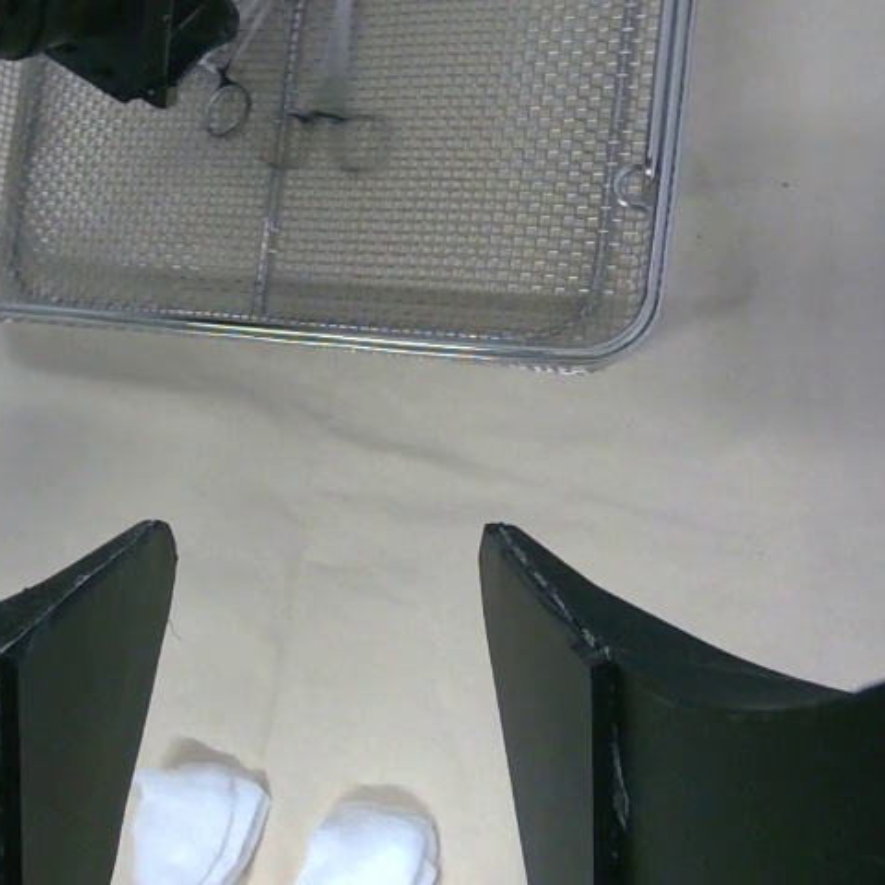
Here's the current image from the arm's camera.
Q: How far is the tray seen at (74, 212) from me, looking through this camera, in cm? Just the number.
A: 42.1
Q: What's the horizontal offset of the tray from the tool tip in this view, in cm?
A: left 14.5
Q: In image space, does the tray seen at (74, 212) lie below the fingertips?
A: no
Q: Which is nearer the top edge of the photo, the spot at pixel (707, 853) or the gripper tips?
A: the gripper tips
